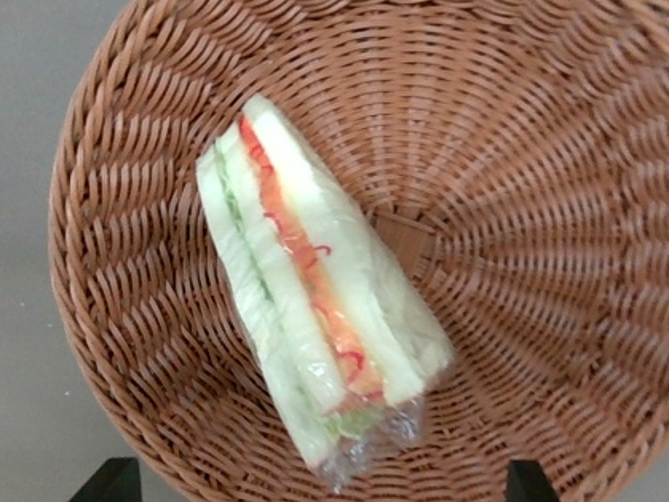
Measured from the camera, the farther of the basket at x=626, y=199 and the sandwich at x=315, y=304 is the basket.
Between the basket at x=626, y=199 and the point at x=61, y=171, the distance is 24.6 centimeters.
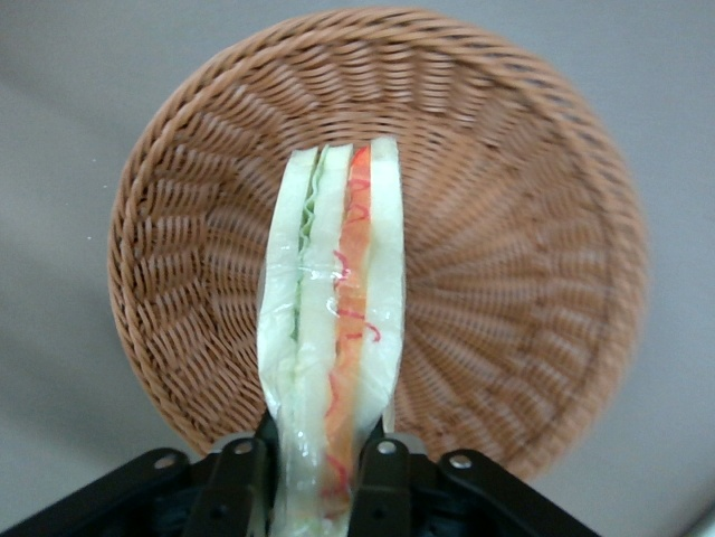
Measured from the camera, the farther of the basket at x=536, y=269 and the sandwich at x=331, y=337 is the basket.
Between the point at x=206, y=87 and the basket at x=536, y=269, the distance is 21.0 centimeters.
